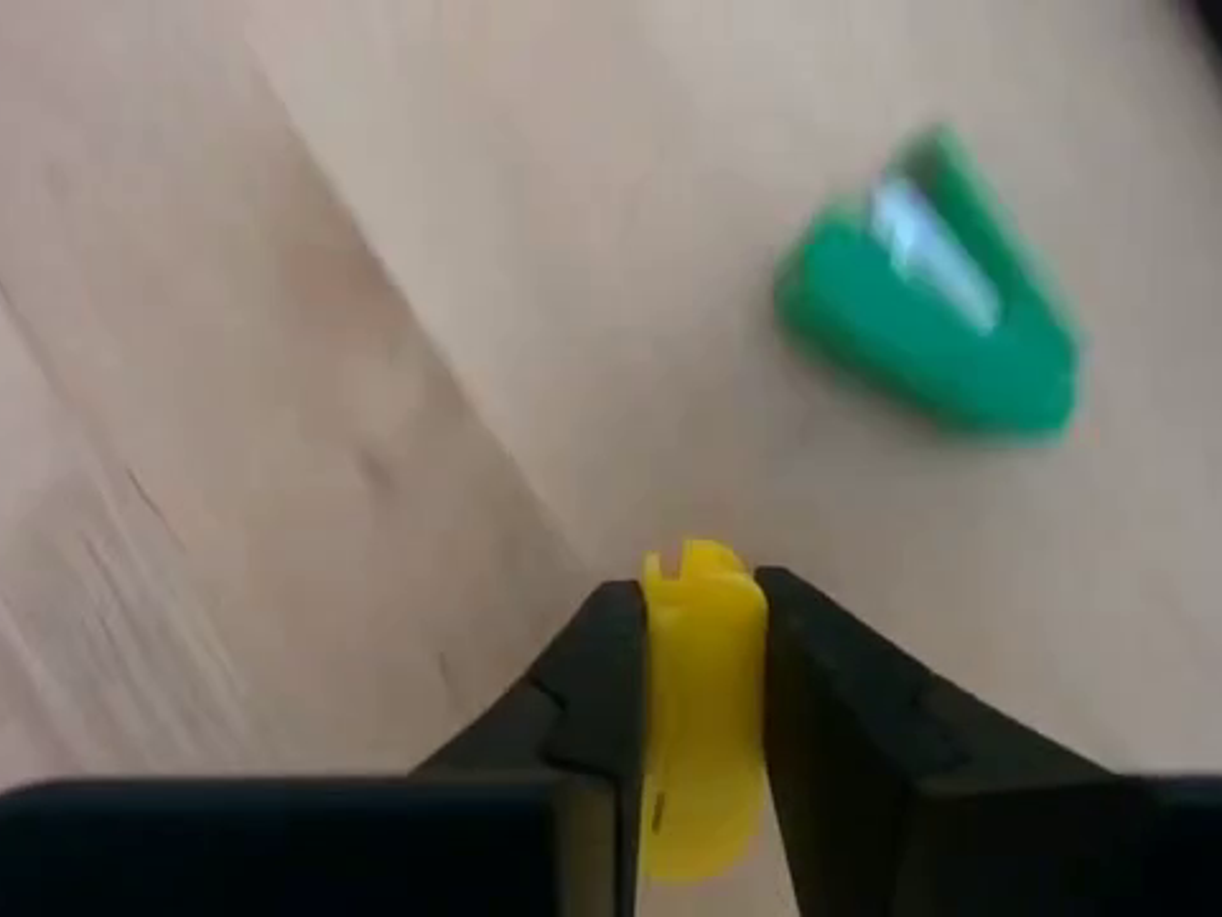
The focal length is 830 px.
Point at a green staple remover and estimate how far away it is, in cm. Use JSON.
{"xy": [933, 301], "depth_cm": 9.6}
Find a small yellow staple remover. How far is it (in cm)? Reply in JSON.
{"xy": [693, 689], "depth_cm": 9.3}
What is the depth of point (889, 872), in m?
0.061
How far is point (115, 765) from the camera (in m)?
0.113
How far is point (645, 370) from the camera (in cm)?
11.2
